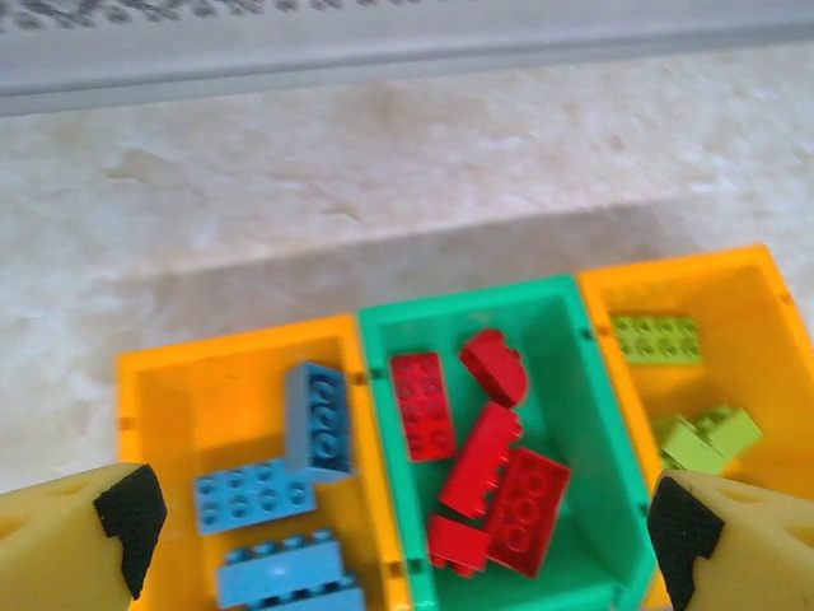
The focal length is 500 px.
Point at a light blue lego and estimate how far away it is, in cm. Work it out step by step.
Position in the image: (256, 493)
Endpoints: (196, 506), (310, 480)
Apparent size = √((310 − 196)² + (506 − 480)²) = 117 px
Real size ≈ 6.4 cm
Distance = focal length × real size ÷ apparent size = 500 × 6.4 ÷ 117 = 27.4 cm
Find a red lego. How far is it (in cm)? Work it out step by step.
Position in the image: (522, 521)
Endpoints: (505, 564), (546, 459)
Apparent size = √((546 − 505)² + (564 − 459)²) = 113 px
Real size ≈ 6.3 cm
Distance = focal length × real size ÷ apparent size = 500 × 6.3 ÷ 113 = 27.9 cm
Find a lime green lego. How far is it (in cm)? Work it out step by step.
Position in the image: (651, 340)
Endpoints: (656, 316), (656, 363)
Apparent size = 363 − 316 = 47 px
Real size ≈ 3.3 cm
Distance = focal length × real size ÷ apparent size = 500 × 3.3 ÷ 47 = 35.1 cm
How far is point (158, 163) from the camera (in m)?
0.365
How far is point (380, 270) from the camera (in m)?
0.351
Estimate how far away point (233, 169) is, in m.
0.367
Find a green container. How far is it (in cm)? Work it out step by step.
Position in the image: (600, 560)
Endpoints: (391, 479), (626, 434)
Apparent size = √((626 − 391)² + (479 − 434)²) = 239 px
Real size ≈ 11.8 cm
Distance = focal length × real size ÷ apparent size = 500 × 11.8 ÷ 239 = 24.7 cm
